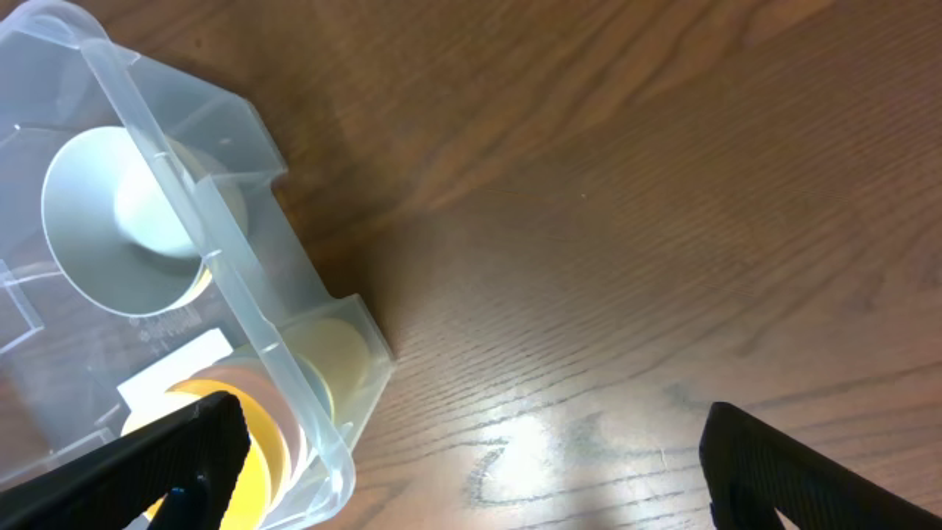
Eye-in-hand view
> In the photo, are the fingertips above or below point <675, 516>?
In the photo, the fingertips are above point <675, 516>.
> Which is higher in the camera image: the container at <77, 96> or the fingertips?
The container at <77, 96> is higher in the camera image.
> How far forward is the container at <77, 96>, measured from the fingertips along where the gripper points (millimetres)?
I'd say 222 millimetres.
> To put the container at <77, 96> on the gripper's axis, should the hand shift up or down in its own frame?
The gripper should go up.
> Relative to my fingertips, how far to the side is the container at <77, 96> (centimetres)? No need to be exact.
About 23 centimetres to the left, I think.
